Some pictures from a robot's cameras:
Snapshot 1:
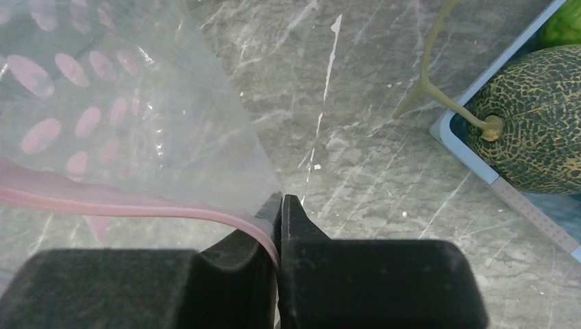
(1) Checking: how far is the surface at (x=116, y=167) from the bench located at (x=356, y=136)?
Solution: Roughly 0.281 m
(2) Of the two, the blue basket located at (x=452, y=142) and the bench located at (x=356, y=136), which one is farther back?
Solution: The bench
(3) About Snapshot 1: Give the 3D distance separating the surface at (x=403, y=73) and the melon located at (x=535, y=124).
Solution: Roughly 0.148 m
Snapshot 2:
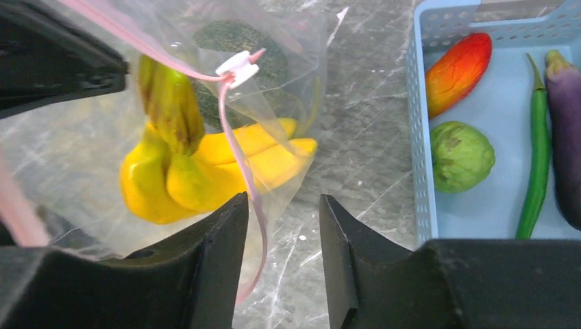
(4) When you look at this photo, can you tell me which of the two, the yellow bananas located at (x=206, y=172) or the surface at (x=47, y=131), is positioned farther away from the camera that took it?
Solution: The surface at (x=47, y=131)
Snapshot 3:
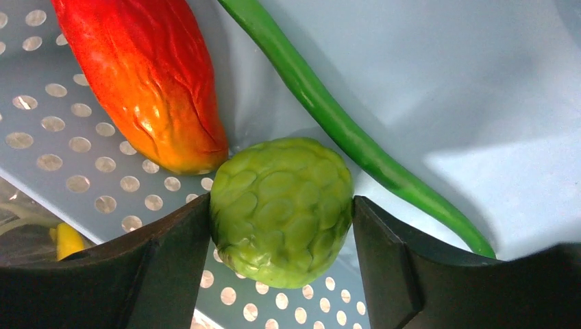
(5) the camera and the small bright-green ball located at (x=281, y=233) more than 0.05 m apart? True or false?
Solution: True
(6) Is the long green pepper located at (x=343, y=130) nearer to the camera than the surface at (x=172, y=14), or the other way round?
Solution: The surface at (x=172, y=14)
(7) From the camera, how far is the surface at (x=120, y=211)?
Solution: Roughly 0.140 m
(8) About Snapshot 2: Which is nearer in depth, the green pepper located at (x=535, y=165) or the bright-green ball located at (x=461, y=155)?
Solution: The bright-green ball
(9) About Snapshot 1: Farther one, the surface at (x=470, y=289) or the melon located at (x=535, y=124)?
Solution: The melon located at (x=535, y=124)
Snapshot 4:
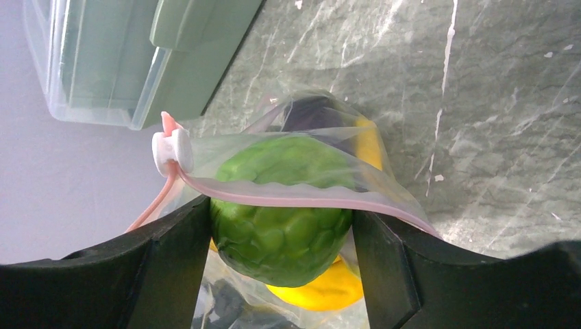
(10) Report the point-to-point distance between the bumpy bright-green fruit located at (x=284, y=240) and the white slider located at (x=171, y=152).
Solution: Roughly 0.057 m
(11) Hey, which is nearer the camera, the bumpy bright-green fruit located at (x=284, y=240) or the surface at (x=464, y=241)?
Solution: The bumpy bright-green fruit located at (x=284, y=240)
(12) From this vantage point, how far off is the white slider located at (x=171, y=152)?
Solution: Roughly 0.114 m
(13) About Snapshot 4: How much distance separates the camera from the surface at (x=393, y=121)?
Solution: Roughly 0.299 m
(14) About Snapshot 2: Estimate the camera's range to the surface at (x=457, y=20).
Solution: Roughly 0.312 m
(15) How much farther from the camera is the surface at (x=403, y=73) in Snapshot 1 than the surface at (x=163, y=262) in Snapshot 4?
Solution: 0.238 m
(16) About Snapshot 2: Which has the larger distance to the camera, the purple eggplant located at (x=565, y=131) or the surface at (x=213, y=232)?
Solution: The purple eggplant located at (x=565, y=131)
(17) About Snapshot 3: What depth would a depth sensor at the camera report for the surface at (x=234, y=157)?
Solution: Roughly 0.140 m
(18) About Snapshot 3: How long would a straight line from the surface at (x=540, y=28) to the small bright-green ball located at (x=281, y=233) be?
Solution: Roughly 0.129 m
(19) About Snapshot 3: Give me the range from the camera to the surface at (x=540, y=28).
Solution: Roughly 0.114 m
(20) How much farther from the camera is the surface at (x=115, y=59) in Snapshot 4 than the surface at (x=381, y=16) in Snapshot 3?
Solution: 0.233 m
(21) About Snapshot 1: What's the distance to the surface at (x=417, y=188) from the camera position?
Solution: Roughly 0.332 m
